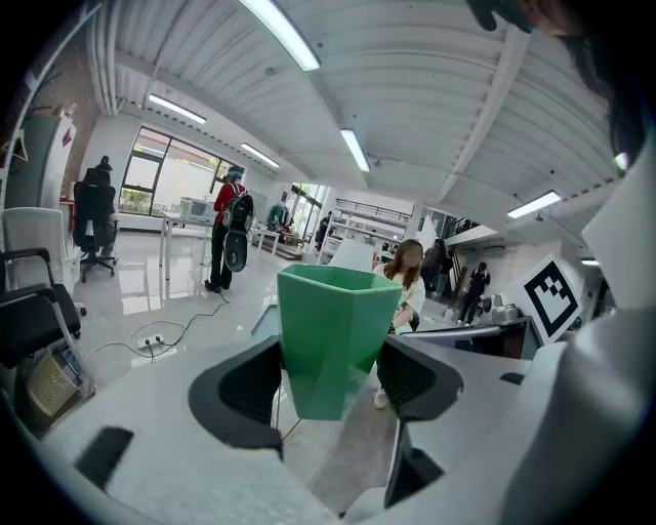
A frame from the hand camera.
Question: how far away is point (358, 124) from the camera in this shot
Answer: 2.0 metres

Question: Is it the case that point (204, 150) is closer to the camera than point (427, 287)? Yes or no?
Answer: yes

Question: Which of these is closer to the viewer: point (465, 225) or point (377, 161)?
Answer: point (377, 161)

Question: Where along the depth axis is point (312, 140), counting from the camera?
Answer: 2.7 metres

